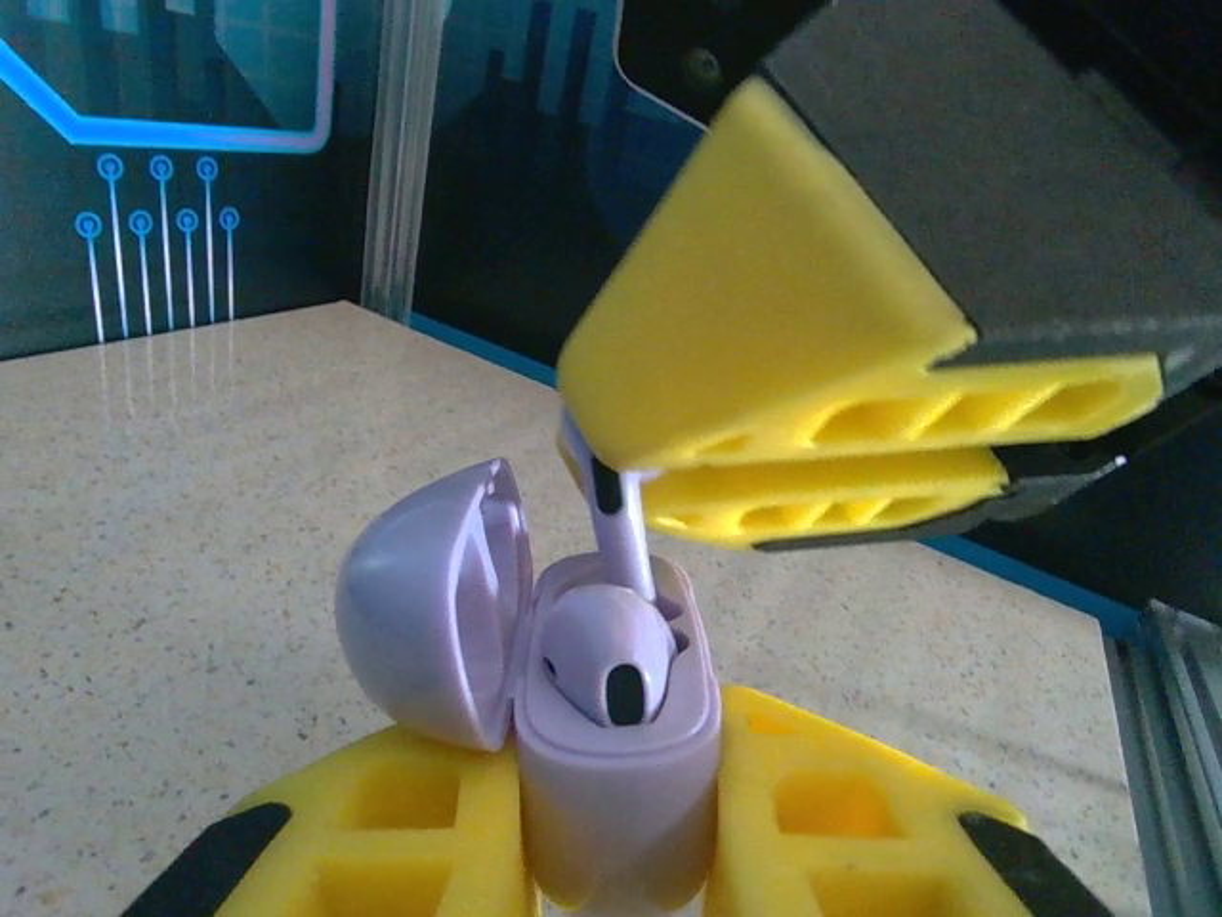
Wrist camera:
Judging by the image, how wide do you think the earbud is?
-> 1.3 centimetres
distance camera the earbud
[a] 14.9 centimetres
[b] 6.9 centimetres
[c] 3.2 centimetres
-> b
